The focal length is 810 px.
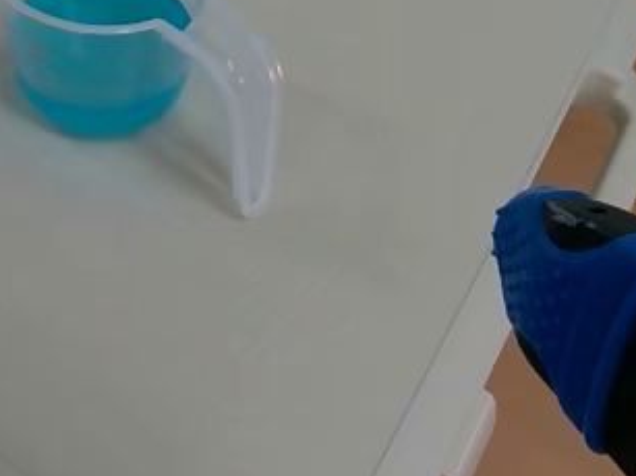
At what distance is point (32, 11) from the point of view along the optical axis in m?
0.272

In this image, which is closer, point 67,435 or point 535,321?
point 535,321

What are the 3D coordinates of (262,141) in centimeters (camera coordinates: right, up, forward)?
(-2.2, 3.7, 31.3)

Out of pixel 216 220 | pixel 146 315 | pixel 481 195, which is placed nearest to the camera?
pixel 146 315

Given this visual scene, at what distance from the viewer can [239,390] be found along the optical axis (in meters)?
0.306

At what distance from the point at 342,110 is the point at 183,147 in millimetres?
77

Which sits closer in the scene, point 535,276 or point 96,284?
point 535,276

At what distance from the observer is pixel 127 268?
1.052ft

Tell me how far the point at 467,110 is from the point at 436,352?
124mm

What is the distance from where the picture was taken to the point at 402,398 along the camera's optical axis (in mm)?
316

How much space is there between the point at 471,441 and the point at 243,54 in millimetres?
170

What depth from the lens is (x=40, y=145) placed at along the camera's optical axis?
1.114ft

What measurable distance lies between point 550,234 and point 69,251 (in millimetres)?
250

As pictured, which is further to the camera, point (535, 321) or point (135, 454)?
point (135, 454)

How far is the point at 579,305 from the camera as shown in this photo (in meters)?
0.098

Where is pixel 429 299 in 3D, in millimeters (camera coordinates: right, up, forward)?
(45, -25, 338)

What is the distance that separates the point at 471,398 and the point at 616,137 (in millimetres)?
173

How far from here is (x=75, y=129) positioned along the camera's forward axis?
0.337m

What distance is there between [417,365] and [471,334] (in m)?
0.027

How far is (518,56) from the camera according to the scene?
409mm

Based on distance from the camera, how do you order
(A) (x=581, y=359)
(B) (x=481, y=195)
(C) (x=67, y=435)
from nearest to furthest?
1. (A) (x=581, y=359)
2. (C) (x=67, y=435)
3. (B) (x=481, y=195)

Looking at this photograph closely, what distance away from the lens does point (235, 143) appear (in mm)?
319

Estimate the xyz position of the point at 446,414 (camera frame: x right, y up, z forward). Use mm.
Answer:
(48, -67, 315)
